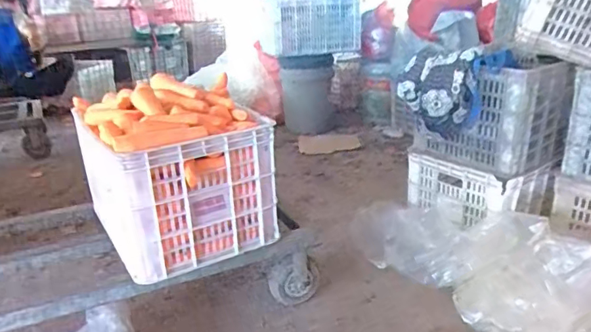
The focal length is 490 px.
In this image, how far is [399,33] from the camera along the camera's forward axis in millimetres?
2548

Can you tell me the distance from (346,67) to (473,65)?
151.1 cm

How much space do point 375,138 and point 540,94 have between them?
4.049ft

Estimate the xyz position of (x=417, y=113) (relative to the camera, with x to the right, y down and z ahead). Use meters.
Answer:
(0.326, -0.141, 1.303)

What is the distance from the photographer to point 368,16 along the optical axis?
2555 mm

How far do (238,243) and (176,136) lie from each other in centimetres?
27.2

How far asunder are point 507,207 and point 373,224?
1.230 ft

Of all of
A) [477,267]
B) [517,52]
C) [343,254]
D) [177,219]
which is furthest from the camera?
[343,254]

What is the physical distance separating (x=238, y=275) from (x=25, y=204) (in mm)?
1349

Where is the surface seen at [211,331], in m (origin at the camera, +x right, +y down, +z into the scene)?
(-0.203, 0.401, 1.184)

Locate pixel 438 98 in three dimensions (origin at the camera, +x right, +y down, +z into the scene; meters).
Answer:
(0.366, -0.174, 1.248)

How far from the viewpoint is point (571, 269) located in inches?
38.60

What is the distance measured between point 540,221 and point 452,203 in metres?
0.321

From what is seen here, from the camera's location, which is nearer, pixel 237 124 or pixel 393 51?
pixel 237 124

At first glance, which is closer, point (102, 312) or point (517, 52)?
point (102, 312)

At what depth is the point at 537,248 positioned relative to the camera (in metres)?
1.050

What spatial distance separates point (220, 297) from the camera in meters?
1.251

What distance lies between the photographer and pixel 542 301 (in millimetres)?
989

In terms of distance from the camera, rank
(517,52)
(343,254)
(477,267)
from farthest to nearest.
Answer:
(343,254) → (517,52) → (477,267)

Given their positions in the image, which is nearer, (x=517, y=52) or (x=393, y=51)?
(x=517, y=52)

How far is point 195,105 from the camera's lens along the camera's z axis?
3.541ft

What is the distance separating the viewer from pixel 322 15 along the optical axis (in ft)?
7.697

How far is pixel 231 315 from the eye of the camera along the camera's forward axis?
3.977 ft
